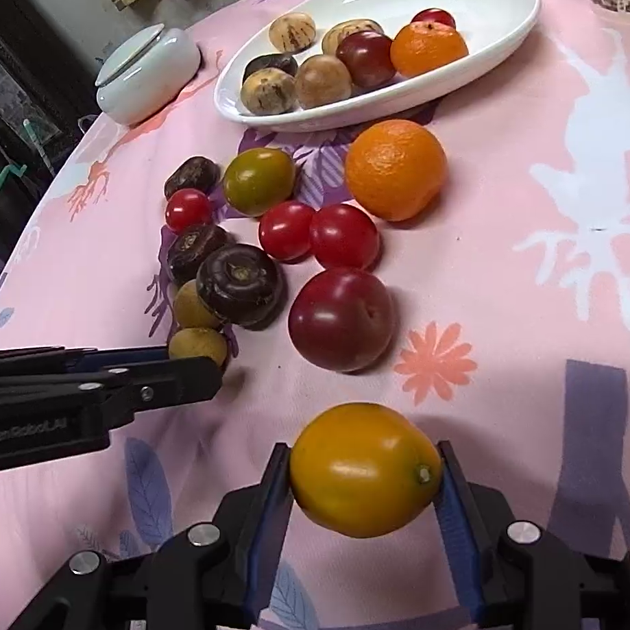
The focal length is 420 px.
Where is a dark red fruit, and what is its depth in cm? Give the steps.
Position in the image: (342, 319)
Opposite edges: (288, 320), (395, 320)
Apparent size = 395 - 288 = 107 px
Real size ≈ 4.1 cm
Distance = focal length * real size / apparent size = 420 * 4.1 / 107 = 16.1 cm
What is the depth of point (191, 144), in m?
0.311
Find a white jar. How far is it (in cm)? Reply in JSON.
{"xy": [148, 71], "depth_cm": 34.7}
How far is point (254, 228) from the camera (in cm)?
23.2
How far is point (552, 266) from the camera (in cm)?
15.6
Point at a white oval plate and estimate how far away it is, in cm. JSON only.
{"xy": [494, 3], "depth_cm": 23.2}
